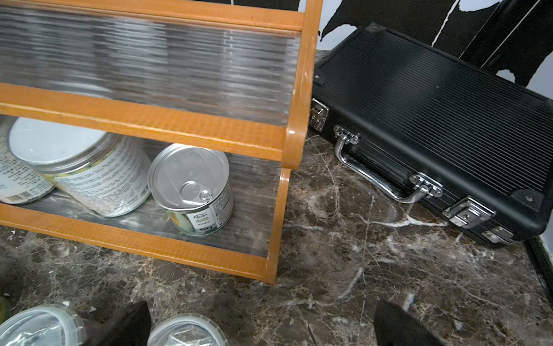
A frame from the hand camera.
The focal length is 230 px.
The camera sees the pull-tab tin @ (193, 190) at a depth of 21 cm.
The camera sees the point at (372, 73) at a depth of 33 cm.
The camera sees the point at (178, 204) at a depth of 20 cm.
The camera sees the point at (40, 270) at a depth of 23 cm.
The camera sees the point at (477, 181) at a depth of 25 cm.
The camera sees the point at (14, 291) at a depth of 22 cm.
